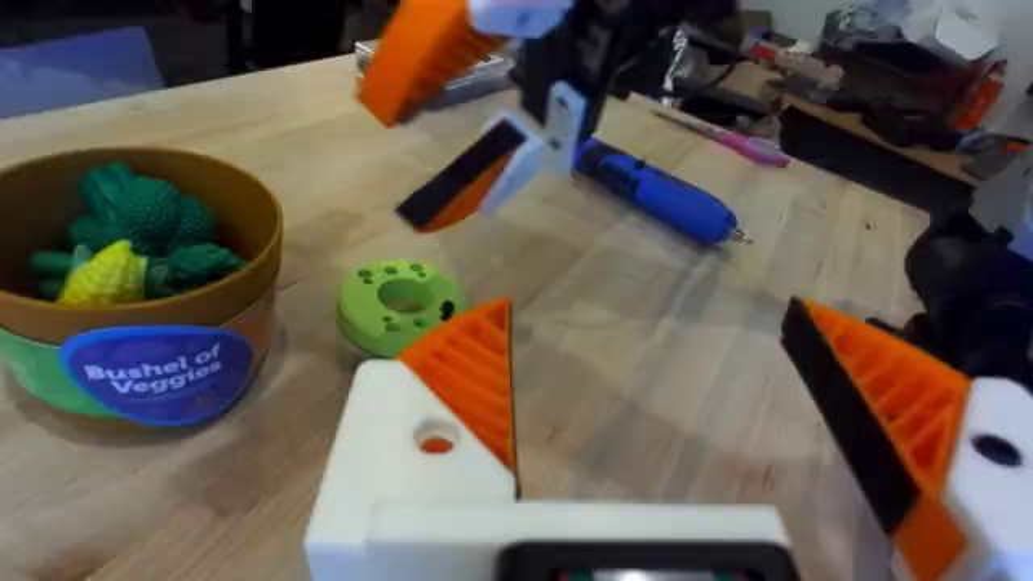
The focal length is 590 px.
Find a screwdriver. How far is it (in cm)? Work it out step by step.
Position in the image: (662, 192)
Edge pixels: (648, 213), (667, 174)
Apparent span = sqrt((667 - 648)^2 + (213 - 174)^2) = 43 px
Actual span: about 4.4 cm
Depth = focal length * actual span / apparent span = 590 * 4.4 / 43 = 60.4 cm
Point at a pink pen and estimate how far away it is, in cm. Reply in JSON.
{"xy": [727, 136], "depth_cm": 86.7}
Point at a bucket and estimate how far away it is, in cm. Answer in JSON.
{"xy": [163, 380], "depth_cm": 26.7}
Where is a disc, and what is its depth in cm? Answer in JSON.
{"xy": [396, 307], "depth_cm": 41.4}
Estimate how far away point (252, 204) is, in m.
0.33
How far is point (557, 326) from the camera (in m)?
0.44
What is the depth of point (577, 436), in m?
0.36
